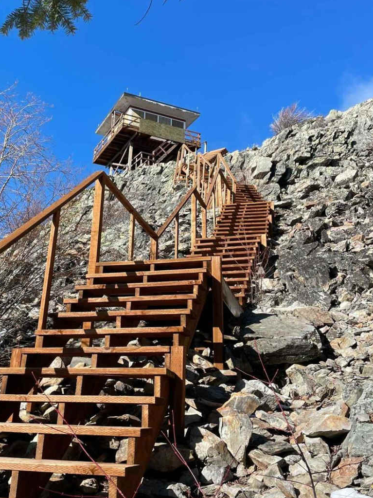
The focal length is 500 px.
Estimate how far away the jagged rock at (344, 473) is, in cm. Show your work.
Opposite edges: (360, 457), (337, 487)
Actual size ~ 22.3 cm
Apparent size = sqrt((360 - 337)**2 + (487 - 457)**2) = 38 px
Depth = focal length * actual size / apparent size = 500 * 22.3 / 38 = 293.4 cm
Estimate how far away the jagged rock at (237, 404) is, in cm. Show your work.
Opposite edges: (223, 404), (261, 405)
Actual size ~ 30.1 cm
Apparent size = sqrt((261 - 223)**2 + (405 - 404)**2) = 38 px
Depth = focal length * actual size / apparent size = 500 * 30.1 / 38 = 396.1 cm
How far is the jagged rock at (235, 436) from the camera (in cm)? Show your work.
Opposite edges: (237, 411), (238, 463)
Actual size ~ 35.8 cm
Apparent size = sqrt((238 - 237)**2 + (463 - 411)**2) = 52 px
Depth = focal length * actual size / apparent size = 500 * 35.8 / 52 = 344.2 cm
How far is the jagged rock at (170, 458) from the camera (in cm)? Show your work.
Opposite edges: (150, 458), (193, 458)
Actual size ~ 29.1 cm
Apparent size = 193 - 150 = 43 px
Depth = focal length * actual size / apparent size = 500 * 29.1 / 43 = 338.4 cm
